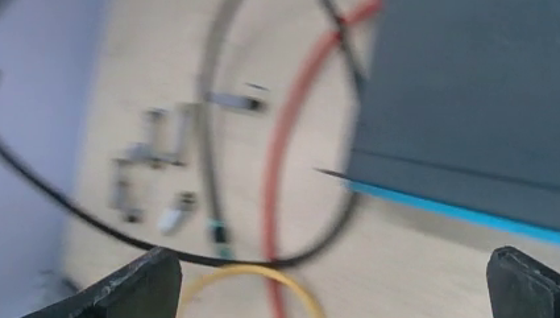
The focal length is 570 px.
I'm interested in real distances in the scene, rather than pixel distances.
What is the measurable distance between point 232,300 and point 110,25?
0.443 meters

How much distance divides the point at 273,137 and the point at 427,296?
7.22 inches

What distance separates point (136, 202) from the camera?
615mm

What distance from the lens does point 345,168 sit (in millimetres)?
304

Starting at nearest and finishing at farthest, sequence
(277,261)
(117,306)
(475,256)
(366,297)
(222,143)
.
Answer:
1. (117,306)
2. (475,256)
3. (366,297)
4. (277,261)
5. (222,143)

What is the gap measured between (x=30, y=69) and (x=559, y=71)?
0.695 m

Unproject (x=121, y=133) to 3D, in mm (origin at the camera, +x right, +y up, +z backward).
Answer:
(-177, 27, -673)

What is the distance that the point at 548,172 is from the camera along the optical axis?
0.699 feet

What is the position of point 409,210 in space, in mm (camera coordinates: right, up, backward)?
(74, -29, -320)

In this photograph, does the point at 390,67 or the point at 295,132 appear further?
the point at 295,132

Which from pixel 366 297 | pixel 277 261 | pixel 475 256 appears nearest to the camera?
pixel 475 256

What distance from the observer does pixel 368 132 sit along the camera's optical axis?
0.295 m

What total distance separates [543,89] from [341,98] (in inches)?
6.84

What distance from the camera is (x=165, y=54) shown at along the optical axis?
0.610 metres

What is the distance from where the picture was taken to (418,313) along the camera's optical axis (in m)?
0.303

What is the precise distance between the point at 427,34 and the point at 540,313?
7.53 inches

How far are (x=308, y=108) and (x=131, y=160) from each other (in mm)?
283

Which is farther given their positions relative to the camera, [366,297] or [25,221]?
[25,221]

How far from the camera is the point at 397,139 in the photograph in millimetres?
278

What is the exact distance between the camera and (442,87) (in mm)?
261

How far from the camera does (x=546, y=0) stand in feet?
0.739

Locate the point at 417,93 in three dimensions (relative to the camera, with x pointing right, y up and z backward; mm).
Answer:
(66, 32, -272)

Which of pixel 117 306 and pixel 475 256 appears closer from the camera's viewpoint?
pixel 117 306
